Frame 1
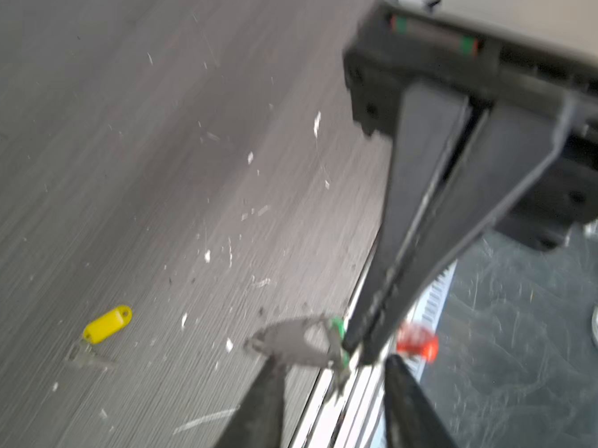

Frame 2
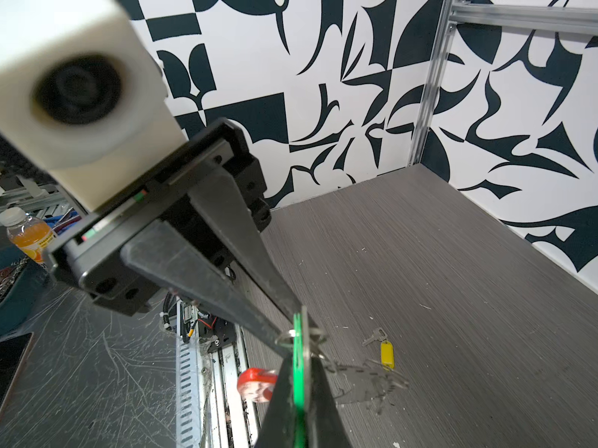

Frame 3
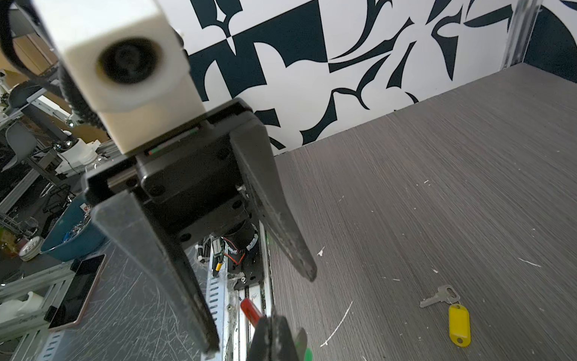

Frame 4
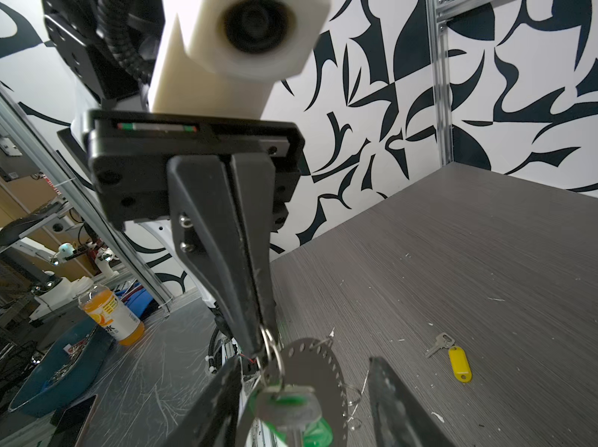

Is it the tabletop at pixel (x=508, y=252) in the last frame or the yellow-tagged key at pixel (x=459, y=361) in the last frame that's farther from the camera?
The tabletop
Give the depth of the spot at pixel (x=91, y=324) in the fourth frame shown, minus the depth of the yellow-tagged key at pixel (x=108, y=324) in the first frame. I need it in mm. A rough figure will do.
378 millimetres
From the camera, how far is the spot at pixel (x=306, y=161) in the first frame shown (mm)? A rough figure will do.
Approx. 434 millimetres
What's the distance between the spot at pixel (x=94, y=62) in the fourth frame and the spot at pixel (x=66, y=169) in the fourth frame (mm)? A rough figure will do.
Approx. 569 millimetres
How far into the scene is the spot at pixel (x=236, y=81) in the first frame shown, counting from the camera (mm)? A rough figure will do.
Approx. 442 millimetres
